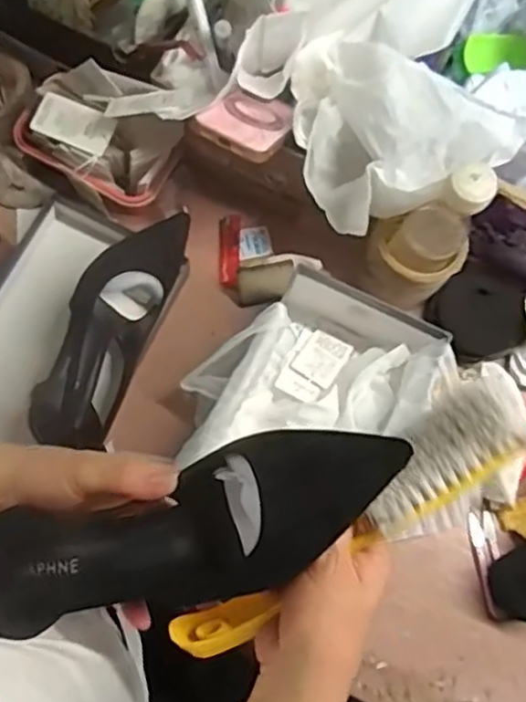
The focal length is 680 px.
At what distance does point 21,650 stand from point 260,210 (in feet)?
1.699

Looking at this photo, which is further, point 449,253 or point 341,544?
point 449,253

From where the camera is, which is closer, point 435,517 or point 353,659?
point 353,659

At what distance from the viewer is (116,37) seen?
702mm

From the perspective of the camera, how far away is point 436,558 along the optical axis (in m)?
0.665

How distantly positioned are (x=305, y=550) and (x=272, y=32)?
48.6cm

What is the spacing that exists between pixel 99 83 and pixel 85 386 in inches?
11.54

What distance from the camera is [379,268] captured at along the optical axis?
0.701 meters

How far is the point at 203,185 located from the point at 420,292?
25.3cm

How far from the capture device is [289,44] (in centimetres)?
65.7

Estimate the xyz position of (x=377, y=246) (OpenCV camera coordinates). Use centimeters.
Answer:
(10.9, -9.9, 68.8)

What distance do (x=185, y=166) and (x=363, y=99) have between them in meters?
0.201

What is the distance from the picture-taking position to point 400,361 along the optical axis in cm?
67.2

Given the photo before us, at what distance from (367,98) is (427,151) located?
0.230ft

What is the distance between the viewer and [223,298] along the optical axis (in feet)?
2.366

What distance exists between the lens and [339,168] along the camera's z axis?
67.1 cm

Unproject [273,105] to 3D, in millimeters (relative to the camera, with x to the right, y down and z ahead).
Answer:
(7, -236, 678)

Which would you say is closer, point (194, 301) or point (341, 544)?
point (341, 544)

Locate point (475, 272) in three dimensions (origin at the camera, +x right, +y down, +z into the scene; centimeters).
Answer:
(21.3, -7.7, 72.6)

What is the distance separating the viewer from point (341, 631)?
35.1cm

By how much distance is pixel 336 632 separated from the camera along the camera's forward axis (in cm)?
35.0
